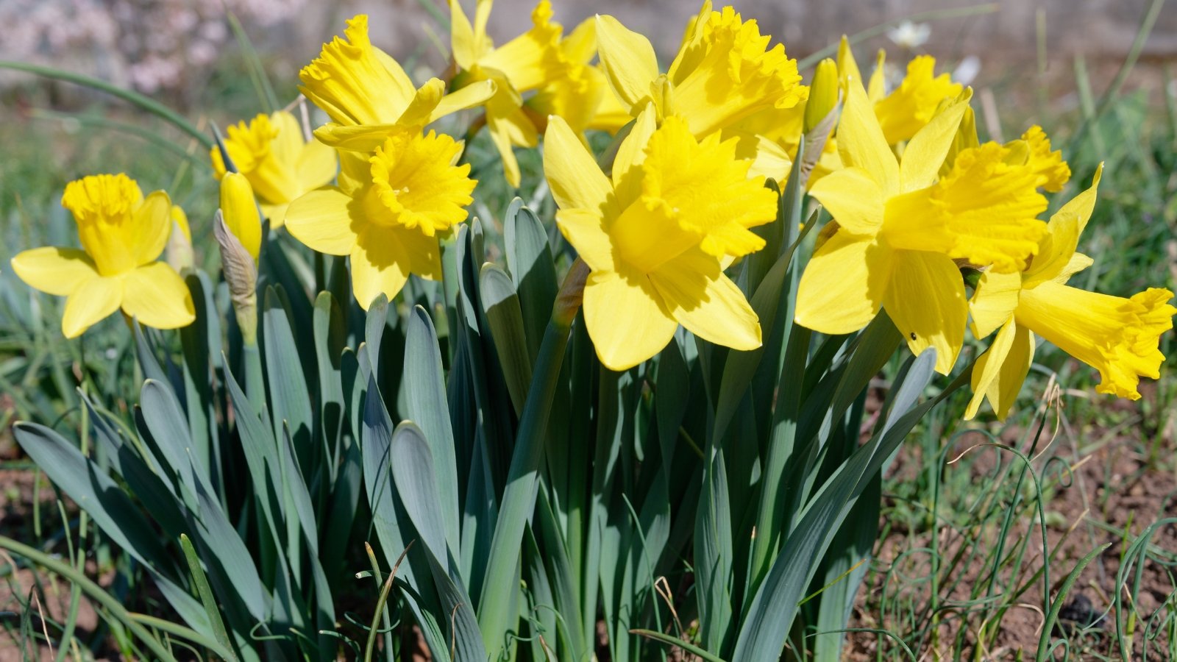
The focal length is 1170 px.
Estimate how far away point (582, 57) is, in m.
0.516
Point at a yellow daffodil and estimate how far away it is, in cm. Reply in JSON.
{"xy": [914, 230], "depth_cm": 37.9}
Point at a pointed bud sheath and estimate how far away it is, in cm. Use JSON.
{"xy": [239, 279], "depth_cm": 46.6}
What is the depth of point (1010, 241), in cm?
37.1
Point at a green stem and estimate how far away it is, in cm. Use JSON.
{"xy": [527, 466], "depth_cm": 41.4}
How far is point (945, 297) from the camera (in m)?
0.386
